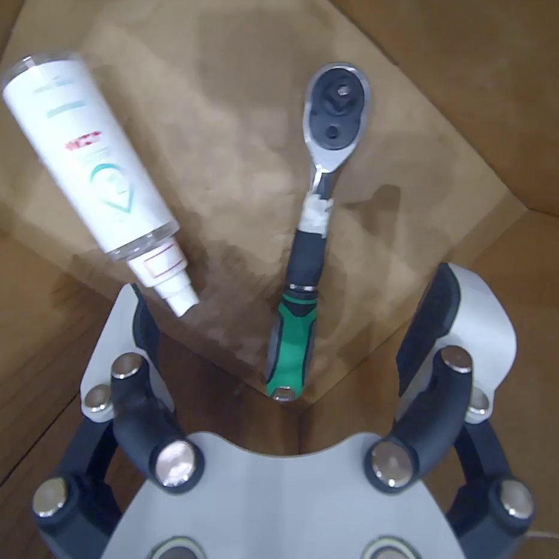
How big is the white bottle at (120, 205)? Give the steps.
Actual size ≈ 13.8 cm
Edges: (28, 56), (185, 311)
Apparent size = √((185 - 28)² + (311 - 56)²) = 299 px
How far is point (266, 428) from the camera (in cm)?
20.4
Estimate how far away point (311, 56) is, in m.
0.137
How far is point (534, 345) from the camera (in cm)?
11.8
